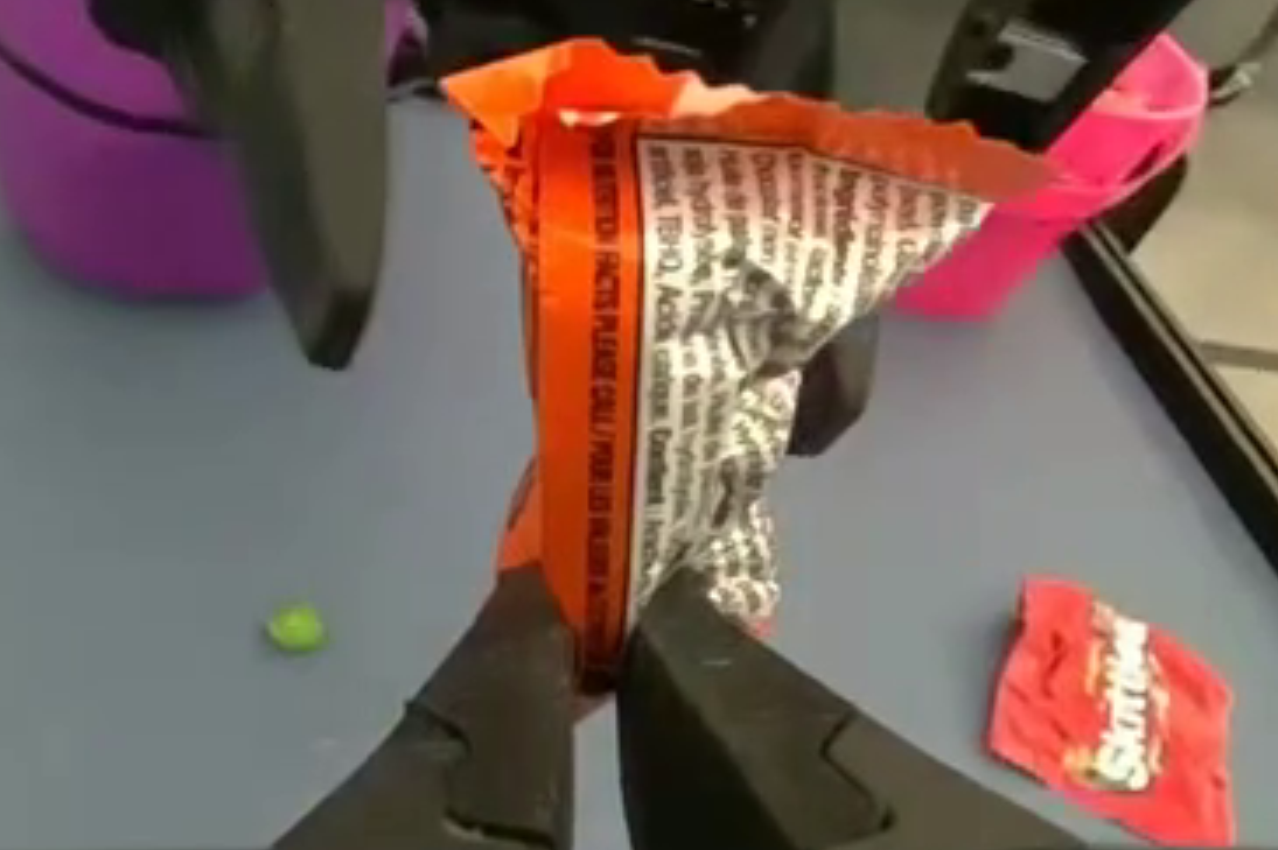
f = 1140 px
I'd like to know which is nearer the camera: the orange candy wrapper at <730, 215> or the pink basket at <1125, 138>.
the orange candy wrapper

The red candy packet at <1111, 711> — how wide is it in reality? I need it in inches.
3 inches

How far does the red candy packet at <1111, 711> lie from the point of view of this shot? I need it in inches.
14 inches

